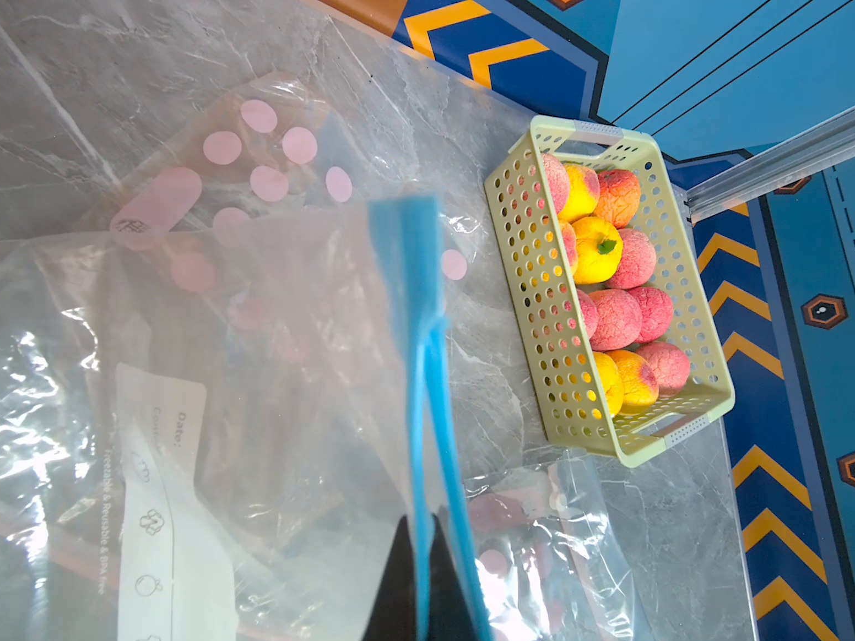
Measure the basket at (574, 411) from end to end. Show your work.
Actual span ≈ 29.8 cm
Edge pixels: (555, 118), (653, 456)
Span in pixels = √((653 - 555)² + (456 - 118)²) = 352 px
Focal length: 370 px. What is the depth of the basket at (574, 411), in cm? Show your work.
Depth = focal length · actual span / span in pixels = 370 · 29.8 / 352 = 31.3 cm
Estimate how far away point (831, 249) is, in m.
0.52
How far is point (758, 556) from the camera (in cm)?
54.4
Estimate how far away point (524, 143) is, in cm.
33.7
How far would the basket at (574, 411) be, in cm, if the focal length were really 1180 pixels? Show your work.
Depth = focal length · actual span / span in pixels = 1180 · 29.8 / 352 = 99.9 cm
